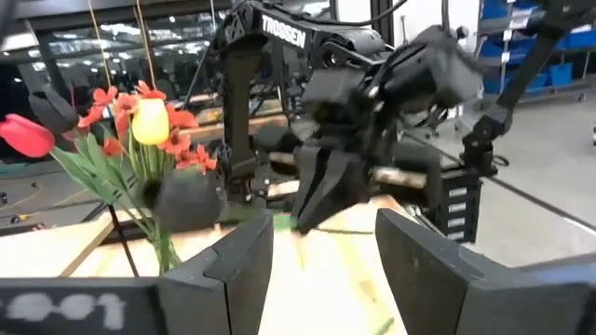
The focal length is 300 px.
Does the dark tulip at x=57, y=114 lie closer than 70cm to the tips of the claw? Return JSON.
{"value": true}

